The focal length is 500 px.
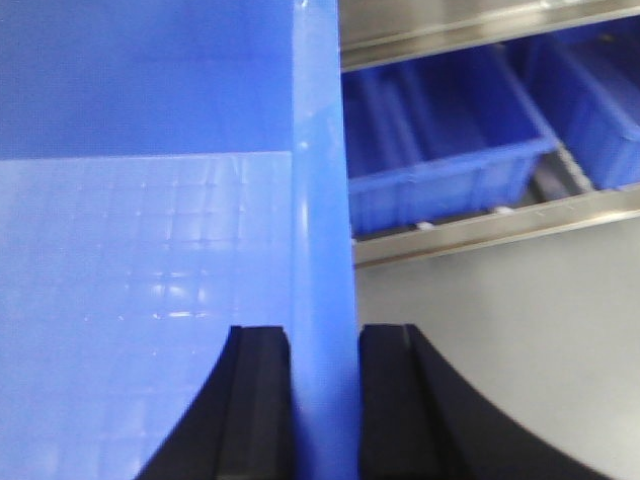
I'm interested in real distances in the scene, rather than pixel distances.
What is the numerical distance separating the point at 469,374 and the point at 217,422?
1.123 metres

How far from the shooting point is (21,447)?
26.0 centimetres

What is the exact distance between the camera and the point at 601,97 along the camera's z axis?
2.896 feet

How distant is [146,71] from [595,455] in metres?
1.145

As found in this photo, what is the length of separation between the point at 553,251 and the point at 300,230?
122.0 centimetres

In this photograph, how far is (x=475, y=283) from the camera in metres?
1.210

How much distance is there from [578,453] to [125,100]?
1081 millimetres

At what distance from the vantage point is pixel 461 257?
124.5 cm

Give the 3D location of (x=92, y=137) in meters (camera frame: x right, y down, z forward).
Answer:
(-0.143, -0.065, 0.314)

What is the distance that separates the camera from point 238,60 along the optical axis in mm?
270

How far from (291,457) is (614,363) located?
1221 mm

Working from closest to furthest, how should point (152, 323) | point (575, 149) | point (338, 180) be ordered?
point (338, 180) < point (152, 323) < point (575, 149)

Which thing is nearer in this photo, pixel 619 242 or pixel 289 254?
pixel 289 254

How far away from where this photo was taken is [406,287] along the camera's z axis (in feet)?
4.003

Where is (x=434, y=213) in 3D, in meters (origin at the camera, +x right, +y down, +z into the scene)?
(0.233, -0.054, 1.015)

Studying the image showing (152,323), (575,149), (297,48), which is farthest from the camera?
(575,149)

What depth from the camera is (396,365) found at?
101 millimetres

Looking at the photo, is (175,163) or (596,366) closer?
(175,163)

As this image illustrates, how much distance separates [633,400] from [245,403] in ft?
3.892

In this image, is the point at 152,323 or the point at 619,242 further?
the point at 619,242

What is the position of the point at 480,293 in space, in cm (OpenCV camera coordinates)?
(38.0, 12.6, 119.7)

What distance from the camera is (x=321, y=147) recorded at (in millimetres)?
171

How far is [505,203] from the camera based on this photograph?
1.033 meters
